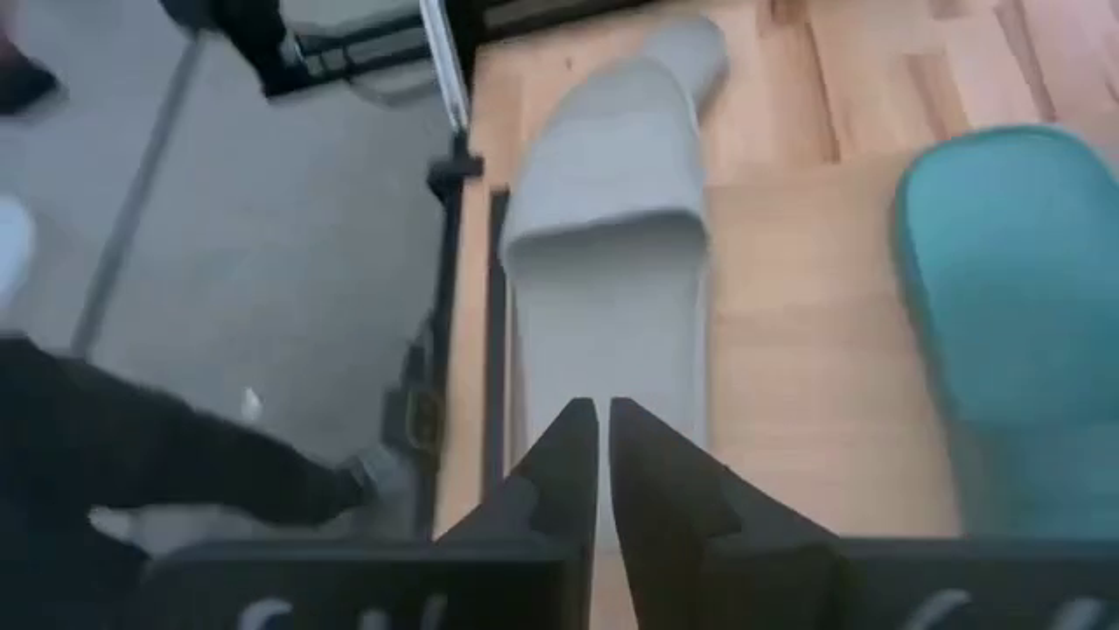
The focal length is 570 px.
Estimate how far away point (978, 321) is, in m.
0.226
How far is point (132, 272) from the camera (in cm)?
204.5
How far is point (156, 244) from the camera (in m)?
2.066
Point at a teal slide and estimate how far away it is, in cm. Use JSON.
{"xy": [1007, 195], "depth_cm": 23.7}
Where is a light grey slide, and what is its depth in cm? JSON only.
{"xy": [604, 237], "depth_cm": 26.5}
